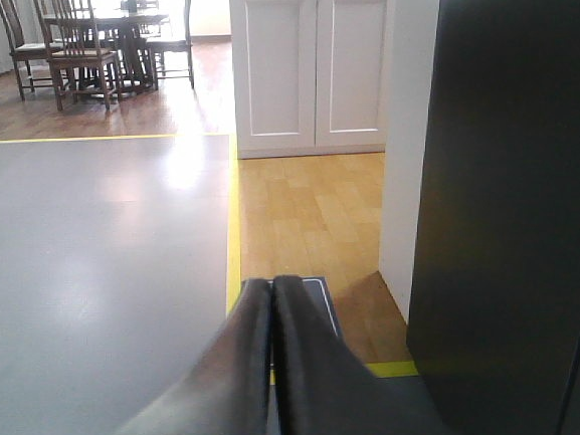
In this picture, how far from the camera is the white cabinet at (313, 57)? Use m. Tell me briefly. Maybe 2.36 m.
Which one is farther, camera-wise: the spot at (366, 255) or the spot at (281, 55)? Tell me briefly. Farther: the spot at (281, 55)
the depth at the spot at (129, 148)? Use m. Tell me briefly. Maybe 2.79 m.
Determine the distance from the white cabinet at (313, 57) to the fridge at (503, 187). Use m. Answer in a sentence. That's roughly 1.73 m.
